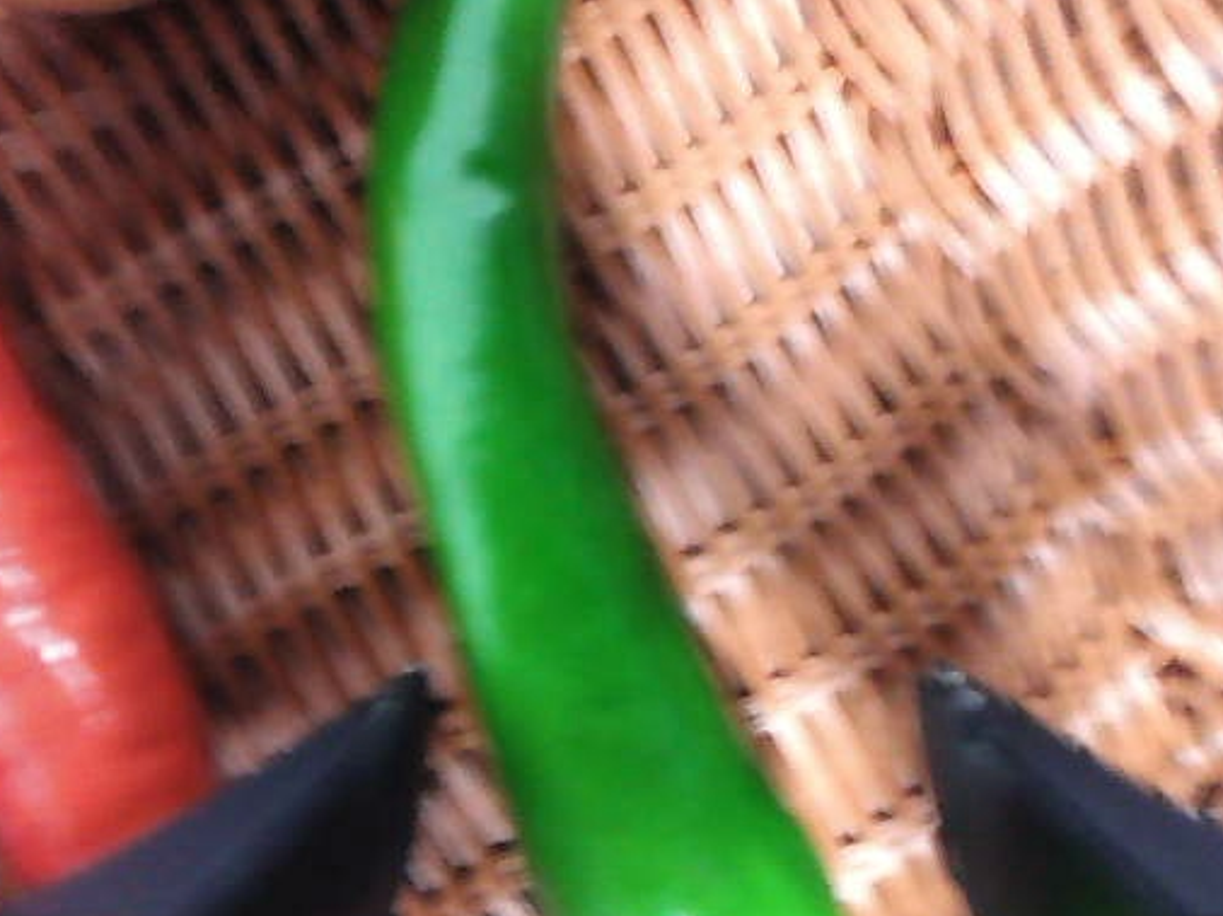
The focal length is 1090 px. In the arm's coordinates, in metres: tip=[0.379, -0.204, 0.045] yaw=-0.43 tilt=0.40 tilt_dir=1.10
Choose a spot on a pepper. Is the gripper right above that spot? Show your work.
Pepper: pixel (537, 554)
Spot straight below the gripper: (686, 743)
Gap right in the image ~ -0.015 m
Gap up in the image ~ 0.022 m
Image right, in the arm's axes = (cos(yaw), sin(yaw)) = (cos(-0.43), sin(-0.43)) = (0.909, -0.417)
Image up, in the arm's axes = (-sin(yaw), cos(yaw)) = (0.417, 0.909)
Move = gap right * image right + gap up * image up = -0.015 * (0.909, -0.417) + 0.022 * (0.417, 0.909) = (-0.004, 0.026) m
New position = tip + move = (0.379, -0.204) + (-0.004, 0.026) = (0.375, -0.178) m
Length of the move = sqrt((-0.004)**2 + 0.026**2) = 0.026 m
Lined up (within 0.02 m)? 0.026 >= 0.02, so no
